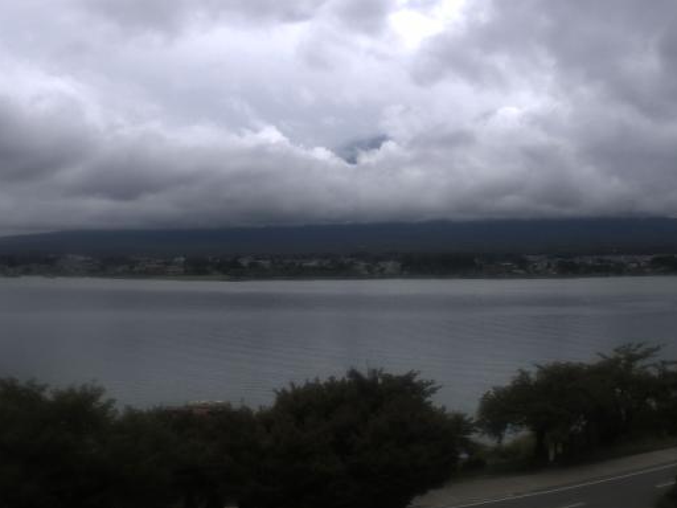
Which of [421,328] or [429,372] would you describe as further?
[421,328]

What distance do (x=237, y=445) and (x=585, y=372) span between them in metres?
14.9

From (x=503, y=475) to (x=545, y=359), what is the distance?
1042 inches

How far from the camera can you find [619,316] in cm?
7521

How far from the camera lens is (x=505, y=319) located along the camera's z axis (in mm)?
72116

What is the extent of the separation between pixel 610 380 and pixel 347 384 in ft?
44.3

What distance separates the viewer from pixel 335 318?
241 ft

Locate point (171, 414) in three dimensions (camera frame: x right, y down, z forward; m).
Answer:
(-2.99, 2.87, 16.78)

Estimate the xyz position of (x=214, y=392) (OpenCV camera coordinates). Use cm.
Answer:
(-505, 564, 3829)

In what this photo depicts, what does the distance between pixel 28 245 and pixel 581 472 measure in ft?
194

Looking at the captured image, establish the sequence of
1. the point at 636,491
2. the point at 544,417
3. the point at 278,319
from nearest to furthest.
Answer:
the point at 636,491
the point at 544,417
the point at 278,319

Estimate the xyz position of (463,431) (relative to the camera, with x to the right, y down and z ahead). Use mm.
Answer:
(2497, 3554, 18770)

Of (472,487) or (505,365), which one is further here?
(505,365)

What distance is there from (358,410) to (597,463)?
10.2 metres

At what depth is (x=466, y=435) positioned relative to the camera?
1998 centimetres

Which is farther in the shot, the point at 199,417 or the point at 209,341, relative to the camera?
the point at 209,341

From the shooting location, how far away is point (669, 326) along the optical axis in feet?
221

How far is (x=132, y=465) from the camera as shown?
44.5ft

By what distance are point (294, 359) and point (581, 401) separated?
79.0ft

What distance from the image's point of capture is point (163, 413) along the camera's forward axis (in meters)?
16.6

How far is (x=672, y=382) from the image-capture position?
29.3 metres

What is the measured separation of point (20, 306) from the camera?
67.6m

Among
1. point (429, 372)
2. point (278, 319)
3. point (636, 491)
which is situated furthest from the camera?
point (278, 319)
